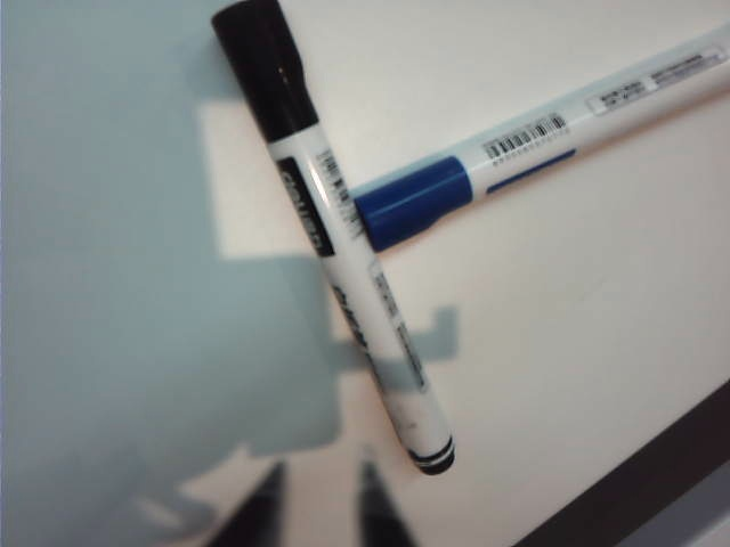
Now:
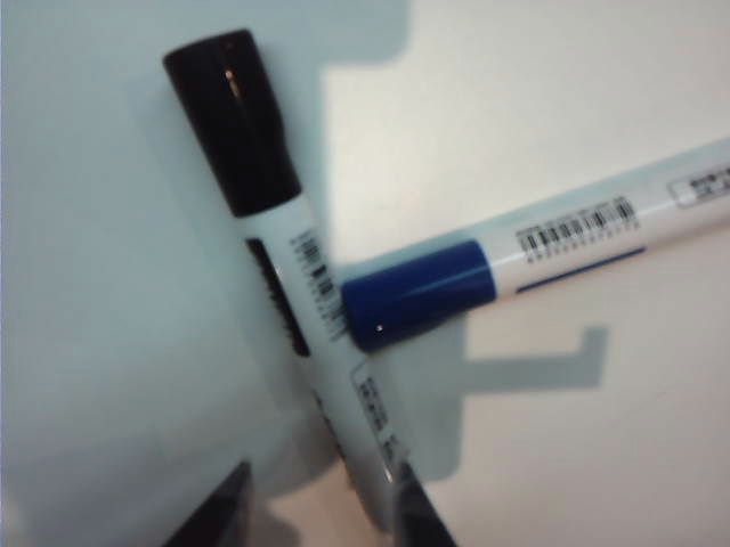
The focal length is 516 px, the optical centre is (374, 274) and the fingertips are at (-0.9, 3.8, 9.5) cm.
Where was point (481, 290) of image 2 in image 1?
[462, 191]
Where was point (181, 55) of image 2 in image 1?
[226, 14]
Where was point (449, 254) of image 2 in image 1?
[436, 166]
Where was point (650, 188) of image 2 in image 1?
[574, 105]
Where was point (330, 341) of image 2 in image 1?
[350, 240]
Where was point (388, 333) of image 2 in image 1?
[395, 235]
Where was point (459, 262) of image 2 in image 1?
[443, 171]
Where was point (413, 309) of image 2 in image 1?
[411, 211]
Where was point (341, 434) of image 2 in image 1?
[363, 323]
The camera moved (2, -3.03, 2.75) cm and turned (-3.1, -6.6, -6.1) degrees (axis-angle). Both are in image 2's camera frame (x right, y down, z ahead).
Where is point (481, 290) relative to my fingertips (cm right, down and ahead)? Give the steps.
Match in image 1: (462, 191)
Lens distortion: small
Corrected for the turn = (462, 191) rotated by (3.1, 6.6, 6.1) degrees = (536, 173)
Parallax in y = 173 − 290 = -117 px
Pixels from centre = 173 − 274 = -101 px
Depth = (focal length × move down − pixels from centre × move ahead) ÷ parallax = (516 × (-3.03) − (-101) × 2.75) ÷ (-117) = (-1563.48 − (-277.75)) ÷ (-117) = -1285.73 ÷ (-117) = 11.0 cm
Right of the camera = (x − centre x) × depth ÷ focal length = (481 − 374) × 11.0 ÷ 516 = 2.3 cm
Down from the camera = (y − centre y) × depth ÷ focal length = (290 − 274) × 11.0 ÷ 516 = 0.3 cm
From the fingertips = (right, down, depth) − fingertips = (2.3, 0.3, 11.0) − (-0.9, 3.8, 9.5) = (3.2, -3.5, 1.5) cm
Is that point where the fingertips would close? no
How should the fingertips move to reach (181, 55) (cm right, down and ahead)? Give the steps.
Match in image 1: (226, 14)
Lens distortion: small
Corrected for the turn = (226, 14) rotated by (3.1, 6.6, 6.1) degrees = (315, -27)
Parallax in x = 315 − 181 = 134 px
Pixels from centre = 315 − 374 = -59 px
Depth = (focal length × move right − pixels from centre × move ahead) ÷ parallax = (516 × 2 − (-59) × 2.75) ÷ 134 = (1032 − (-162.25)) ÷ 134 = 1194.25 ÷ 134 = 8.9 cm
Right of the camera = (x − centre x) × depth ÷ focal length = (181 − 374) × 8.9 ÷ 516 = -3.3 cm
Down from the camera = (y − centre y) × depth ÷ focal length = (55 − 274) × 8.9 ÷ 516 = -3.8 cm
From the fingertips = (right, down, depth) − fingertips = (-3.3, -3.8, 8.9) − (-0.9, 3.8, 9.5) = (-2.4, -7.6, -0.6) cm
Is that point where the fingertips would close? no
